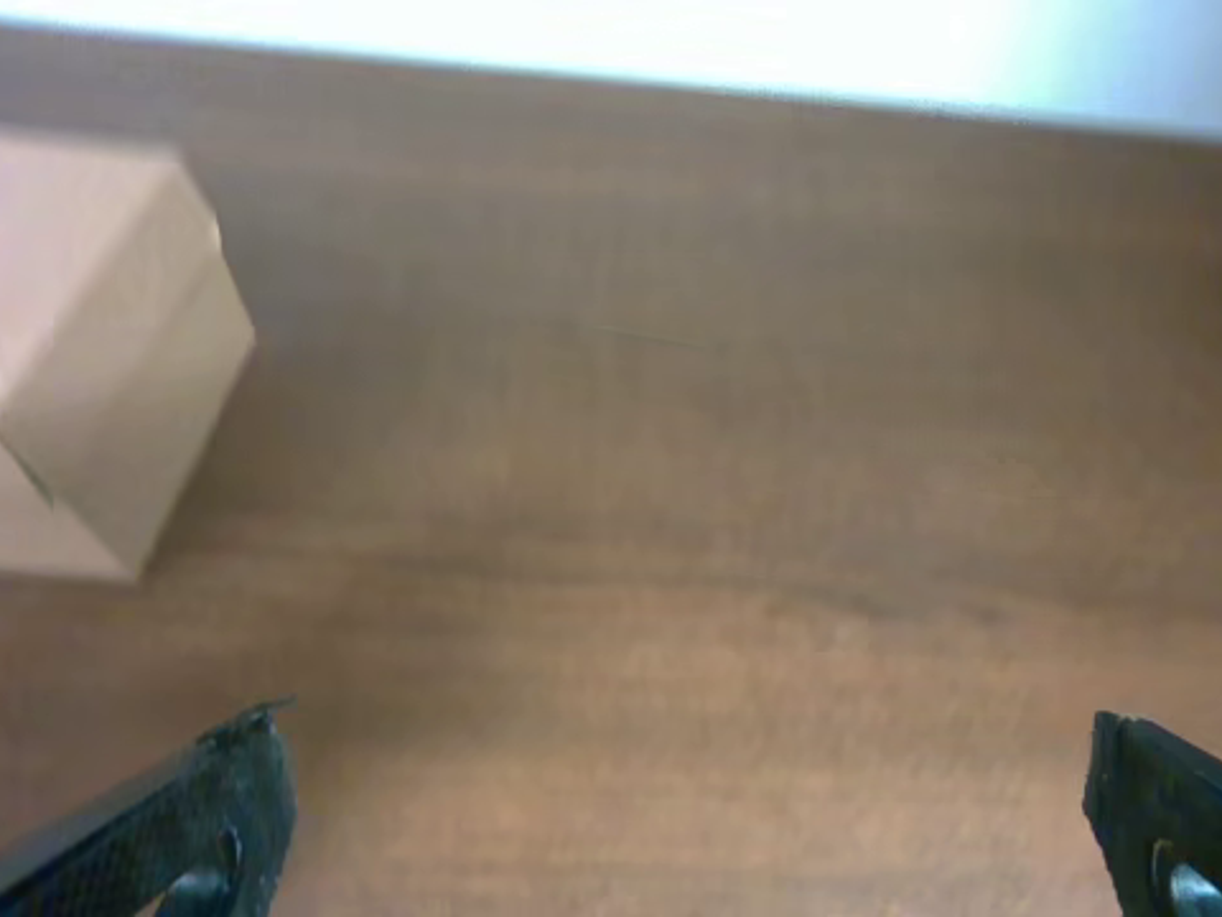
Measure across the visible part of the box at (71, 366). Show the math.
True size: about 16.2 cm
Opposite edges: (71, 141), (71, 574)
Apparent size = 574 - 141 = 433 px
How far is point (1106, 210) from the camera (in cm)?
55.4
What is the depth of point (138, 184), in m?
0.30
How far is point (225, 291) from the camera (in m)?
0.36
